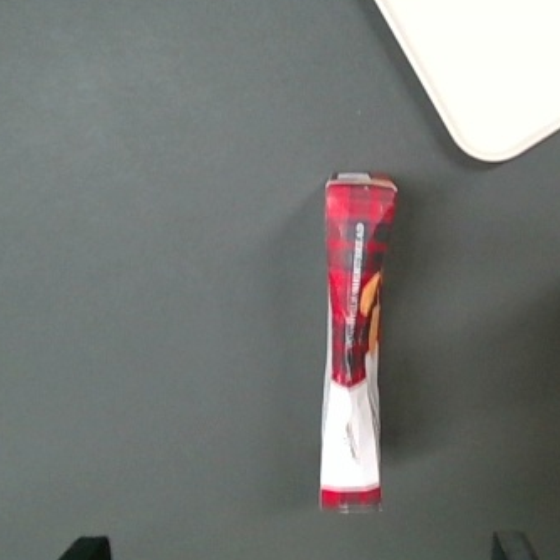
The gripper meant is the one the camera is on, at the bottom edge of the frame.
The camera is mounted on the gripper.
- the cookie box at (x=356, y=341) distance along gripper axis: 0.227m
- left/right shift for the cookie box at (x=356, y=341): 0.020m right
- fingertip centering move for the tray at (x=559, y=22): 0.159m right, 0.213m up
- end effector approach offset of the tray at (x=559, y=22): 0.314m
